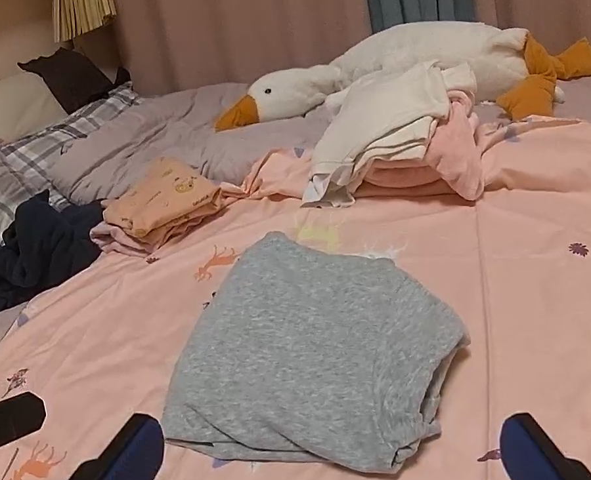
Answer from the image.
> how far is the point at (46, 102) from the point at (451, 12) in real life
In cm, please. Leave out the unit.
137.1
> How much distance separates the camera from the point at (360, 181)? In cm, please. Leave out the unit.
62.9
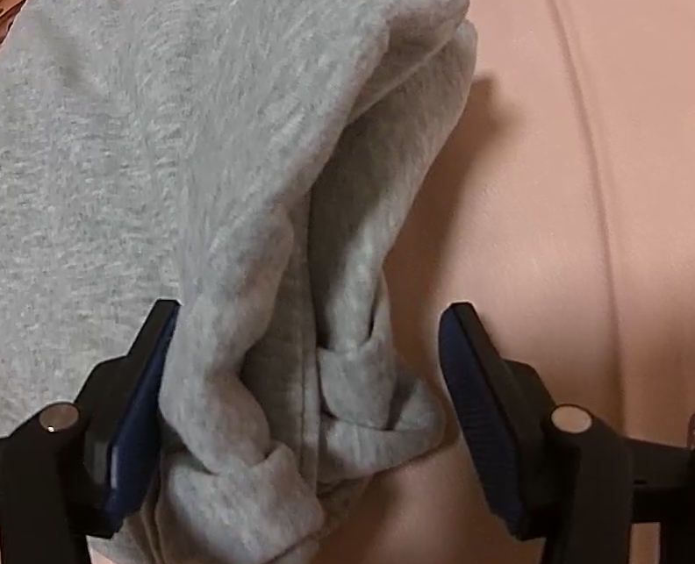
> how far is the point at (542, 55) from the point at (379, 46) in real life
In cm, please. Leave out the unit.
9.1
> How much distance separates the camera from the point at (379, 46)? In cm, please. Leave out the unit.
9.3
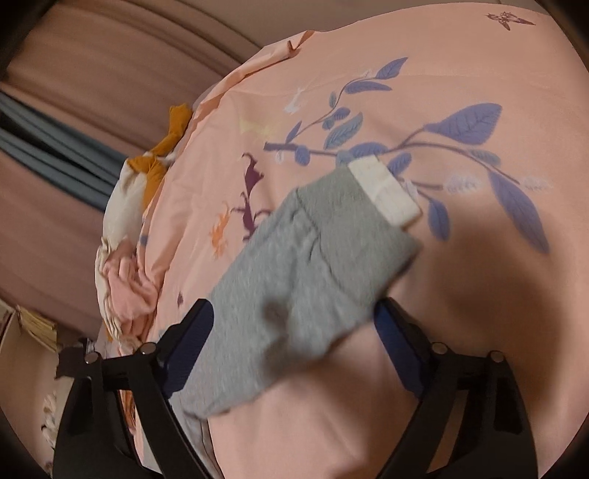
> how far is the point at (141, 351) from the point at (205, 56) in real life
In cm, please. Leave out the unit.
139.8
> How much distance separates the camera from the point at (309, 205)? In cm, please. Leave out the unit.
16.7
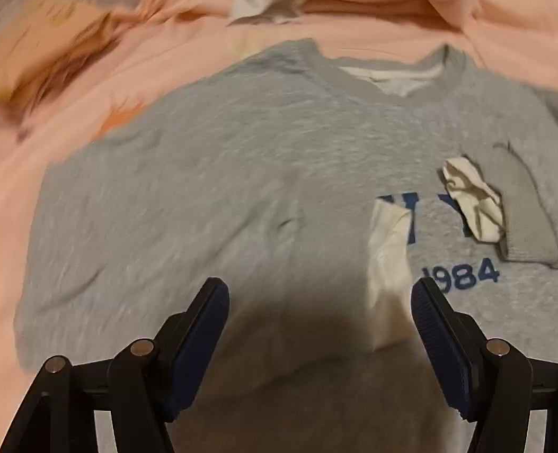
> how far is the point at (196, 309) from the point at (293, 91) in real life
In cm, please. Leave out the unit.
19.9
> How much distance separates the camera from the point at (186, 148)? In cm, please. Leave out the unit.
22.4
